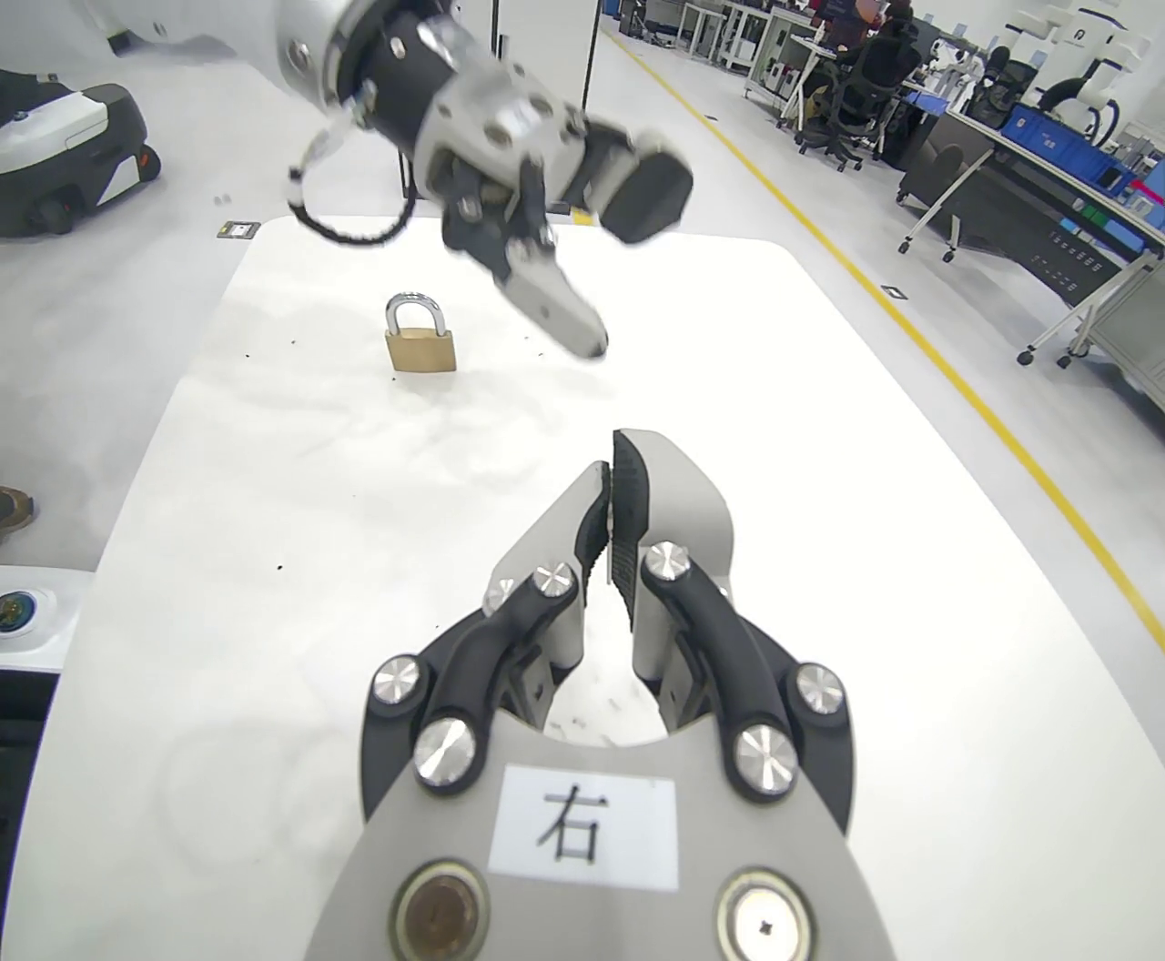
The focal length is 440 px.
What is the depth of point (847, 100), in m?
3.389
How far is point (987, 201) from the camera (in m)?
2.318
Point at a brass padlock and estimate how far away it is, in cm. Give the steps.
Position in the image: (414, 348)
Endpoints: (386, 334), (448, 331)
Span in pixels = √((448 - 386)² + (334 - 331)²) = 62 px
Actual span ≈ 4.4 cm
Distance from the camera = focal length × actual span / span in pixels = 440 × 4.4 / 62 = 31.2 cm
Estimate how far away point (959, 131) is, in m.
2.719
